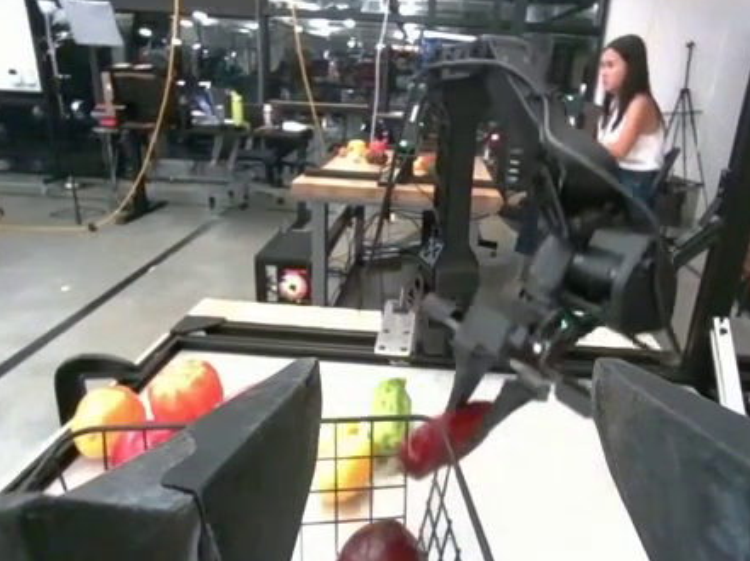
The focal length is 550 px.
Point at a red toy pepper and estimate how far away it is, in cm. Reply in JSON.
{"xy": [422, 453], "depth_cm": 49.0}
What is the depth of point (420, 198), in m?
1.75
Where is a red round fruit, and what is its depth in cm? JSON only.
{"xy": [380, 558], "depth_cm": 37.8}
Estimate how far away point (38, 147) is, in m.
4.06
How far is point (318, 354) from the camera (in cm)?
76.6
